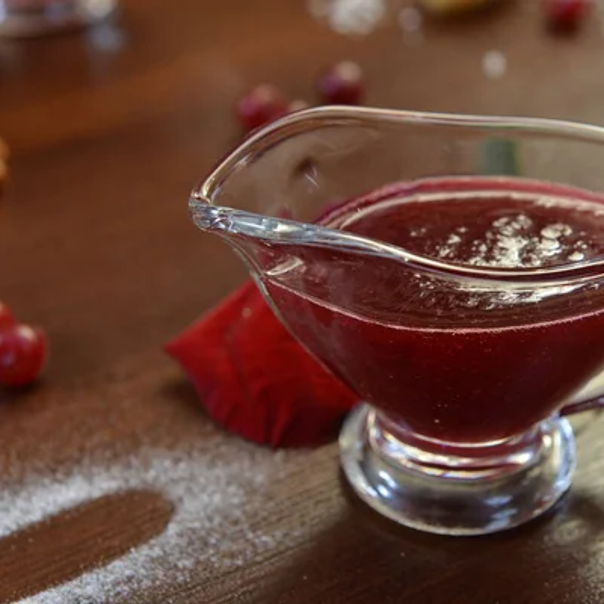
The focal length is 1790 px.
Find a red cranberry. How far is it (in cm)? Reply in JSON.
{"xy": [15, 355], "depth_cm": 41.1}
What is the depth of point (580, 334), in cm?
35.8
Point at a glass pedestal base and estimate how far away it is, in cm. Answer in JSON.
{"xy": [455, 474], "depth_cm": 38.2}
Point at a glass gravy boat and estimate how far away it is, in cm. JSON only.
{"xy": [467, 320], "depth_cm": 35.1}
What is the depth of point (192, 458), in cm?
39.3
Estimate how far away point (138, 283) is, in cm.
45.1
